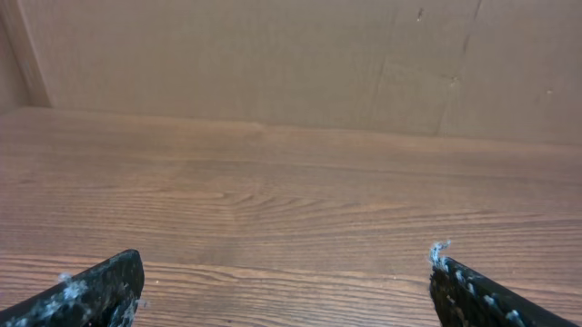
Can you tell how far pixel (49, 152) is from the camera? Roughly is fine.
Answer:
That's 46 cm.
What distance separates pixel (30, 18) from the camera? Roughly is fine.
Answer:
It's roughly 53 cm from the lens.
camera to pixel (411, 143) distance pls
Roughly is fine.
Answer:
Estimated at 58 cm.
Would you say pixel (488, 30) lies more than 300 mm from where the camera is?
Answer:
Yes
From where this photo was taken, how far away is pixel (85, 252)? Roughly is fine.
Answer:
About 30 cm from the camera.
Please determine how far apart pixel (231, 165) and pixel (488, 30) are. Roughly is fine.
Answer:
Around 52 cm, point to point.
